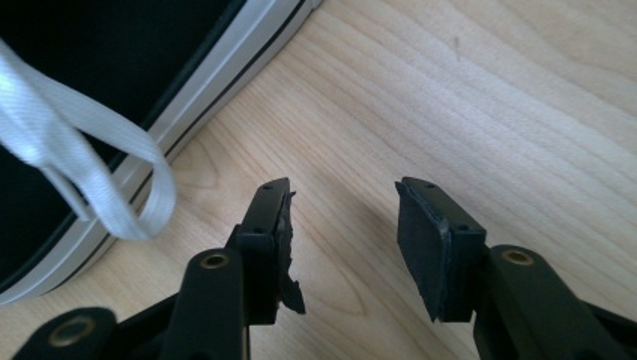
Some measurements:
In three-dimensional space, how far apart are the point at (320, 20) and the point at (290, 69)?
2.4 centimeters
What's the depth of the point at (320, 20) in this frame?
13.2 centimeters
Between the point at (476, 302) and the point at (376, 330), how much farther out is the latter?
5.0 centimeters
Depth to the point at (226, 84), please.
11.9 centimeters
